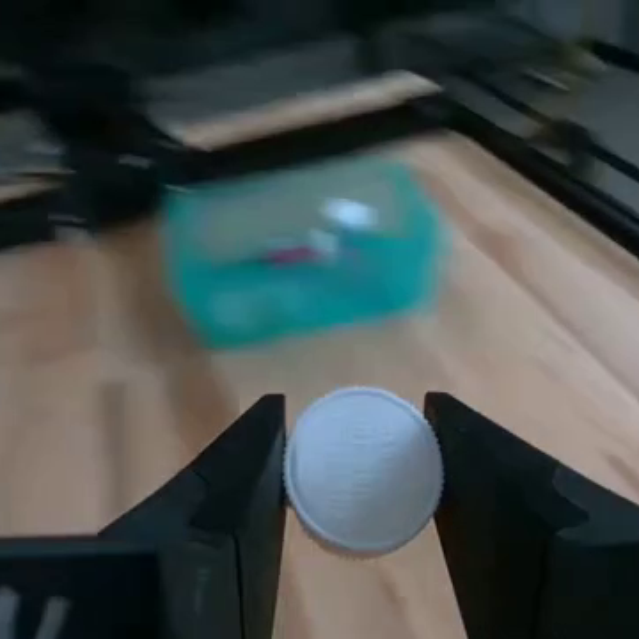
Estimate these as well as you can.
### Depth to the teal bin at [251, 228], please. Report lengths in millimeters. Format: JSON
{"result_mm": 451}

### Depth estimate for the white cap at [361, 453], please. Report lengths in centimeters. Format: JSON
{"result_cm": 9.1}

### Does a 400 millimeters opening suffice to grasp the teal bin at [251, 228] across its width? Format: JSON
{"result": true}

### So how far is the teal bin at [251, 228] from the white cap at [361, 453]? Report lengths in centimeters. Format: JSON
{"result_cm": 37.6}

